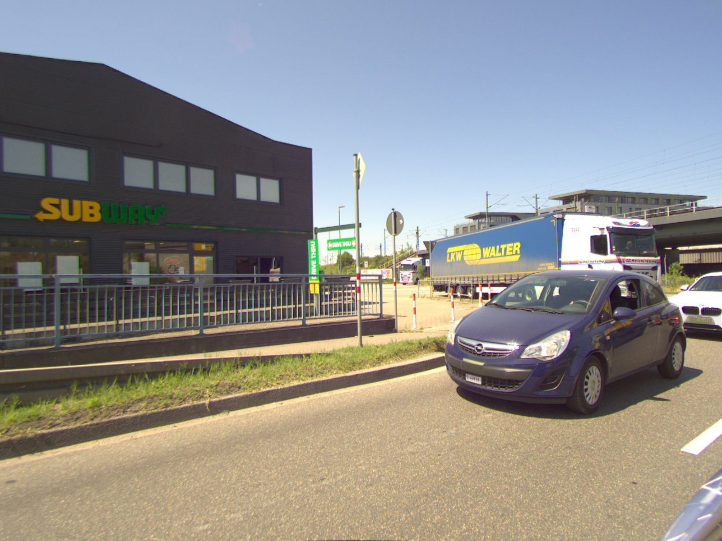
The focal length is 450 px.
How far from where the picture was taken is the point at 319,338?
371 inches

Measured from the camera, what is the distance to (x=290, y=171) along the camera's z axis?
2060 cm

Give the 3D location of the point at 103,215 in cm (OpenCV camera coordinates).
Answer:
(-855, -175, 1476)

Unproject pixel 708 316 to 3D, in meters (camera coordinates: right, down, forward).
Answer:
(7.33, 0.94, 9.53)

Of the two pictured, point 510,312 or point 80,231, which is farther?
point 80,231

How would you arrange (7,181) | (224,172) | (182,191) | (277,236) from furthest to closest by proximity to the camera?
1. (277,236)
2. (224,172)
3. (182,191)
4. (7,181)

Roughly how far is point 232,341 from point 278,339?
95cm

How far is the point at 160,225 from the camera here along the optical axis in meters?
16.2

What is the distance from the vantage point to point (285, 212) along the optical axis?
66.3ft

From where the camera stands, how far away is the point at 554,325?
15.5 ft

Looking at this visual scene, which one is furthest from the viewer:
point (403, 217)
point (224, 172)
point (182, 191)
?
point (224, 172)

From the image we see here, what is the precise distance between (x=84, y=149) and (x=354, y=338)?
11.8 meters

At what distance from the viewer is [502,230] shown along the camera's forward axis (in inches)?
969

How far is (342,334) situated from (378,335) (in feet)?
2.73

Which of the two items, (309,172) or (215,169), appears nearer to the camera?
(215,169)

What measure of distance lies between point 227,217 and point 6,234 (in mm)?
7183

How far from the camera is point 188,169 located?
672 inches

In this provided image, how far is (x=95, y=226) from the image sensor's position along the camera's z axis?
14687 mm

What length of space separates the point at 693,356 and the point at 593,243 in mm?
12120

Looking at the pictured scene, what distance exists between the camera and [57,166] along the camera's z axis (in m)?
14.1

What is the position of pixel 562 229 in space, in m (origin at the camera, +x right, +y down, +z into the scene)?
(9.15, -1.77, 20.36)

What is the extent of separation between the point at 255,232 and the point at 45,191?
24.7 ft

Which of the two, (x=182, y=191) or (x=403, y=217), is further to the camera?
(x=182, y=191)
